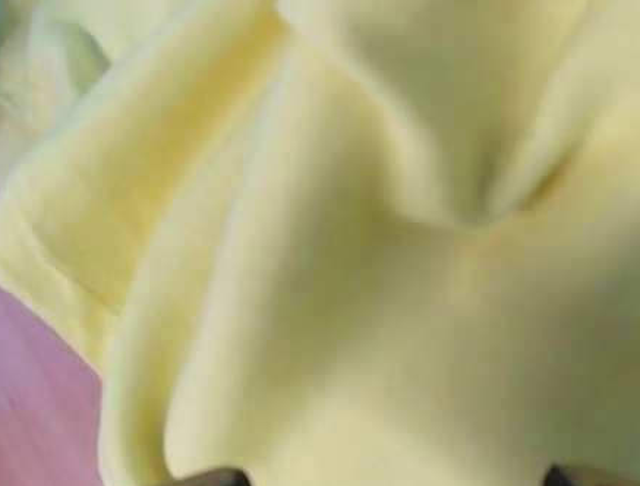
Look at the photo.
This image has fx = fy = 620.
The point at x=514, y=24 is at a depth of 12.5 centimeters.
Measured from the camera, the point at x=324, y=334 is 15.2 centimeters away.
The direct distance between the point at x=542, y=245 and the point at x=139, y=128 works out to 11.6 centimeters.
Between the point at x=128, y=227 and the point at x=72, y=390, the one more in the foreground is the point at x=128, y=227.
